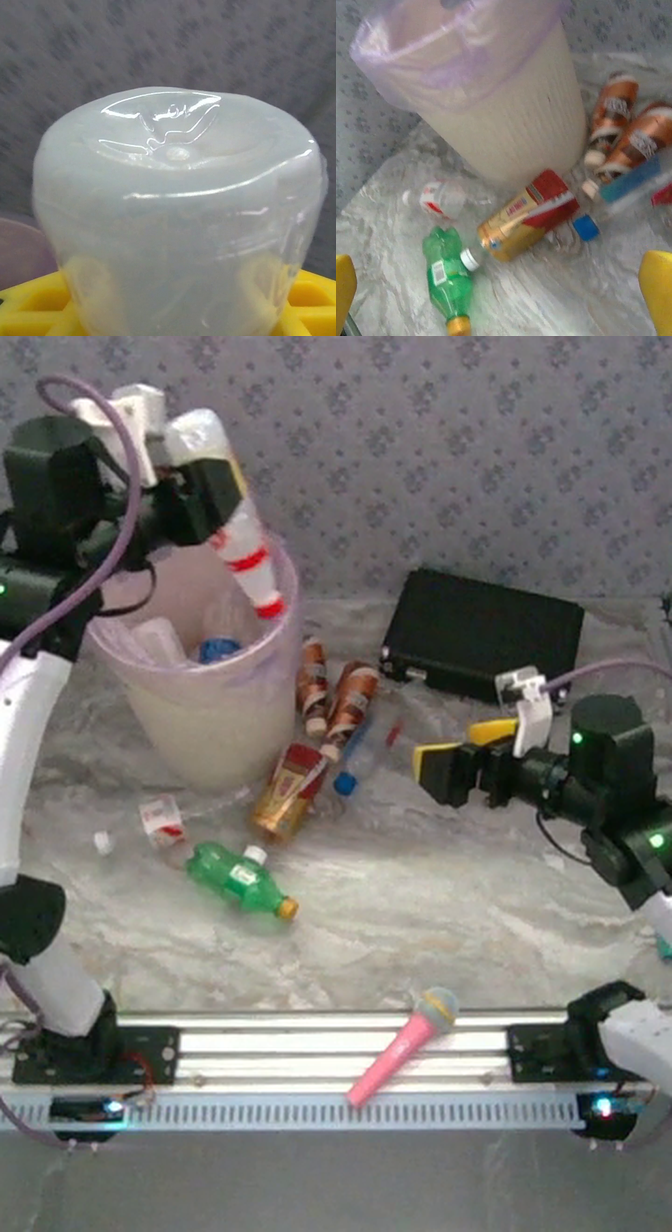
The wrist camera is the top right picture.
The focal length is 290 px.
<question>To line the hand up with the bin @ [479, 91], how far left or right, and how far up or down? I need it in m. Positive means right and up.</question>
<answer>(-0.017, 0.003)</answer>
<question>Which way to the gold-and-red bottle @ [526, 218] from the tool tip, left or right?</question>
<answer>right</answer>
<question>What's the spacing between the jaw tips and the blue-labelled bottle @ [630, 183]? I need it in m.</question>
<answer>0.317</answer>
<question>Along the direction of approach, how far does the gold-and-red bottle @ [526, 218] lie ahead of the tips? I need it in m.</question>
<answer>0.248</answer>
<question>For this image, determine the depth of the bin @ [479, 91]. I need it in m.</question>
<answer>0.318</answer>
